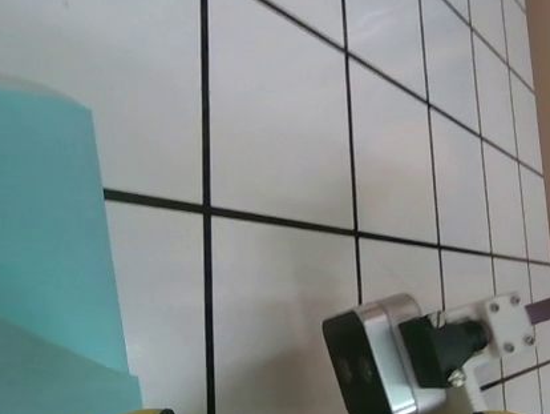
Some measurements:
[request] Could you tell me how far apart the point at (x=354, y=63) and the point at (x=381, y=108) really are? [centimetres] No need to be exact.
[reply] The distance is about 3 cm.
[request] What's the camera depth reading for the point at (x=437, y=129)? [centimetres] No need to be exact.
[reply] It's roughly 37 cm from the lens.
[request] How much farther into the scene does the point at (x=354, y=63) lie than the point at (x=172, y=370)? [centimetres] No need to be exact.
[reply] It's 12 cm deeper.
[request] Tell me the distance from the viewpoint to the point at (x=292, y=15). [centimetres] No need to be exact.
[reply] It's about 26 cm away.
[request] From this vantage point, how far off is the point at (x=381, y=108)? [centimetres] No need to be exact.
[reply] I'd say 31 cm.
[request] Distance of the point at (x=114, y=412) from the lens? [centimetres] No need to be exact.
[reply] Roughly 16 cm.
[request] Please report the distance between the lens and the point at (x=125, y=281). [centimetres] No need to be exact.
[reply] The point at (x=125, y=281) sits about 17 cm away.
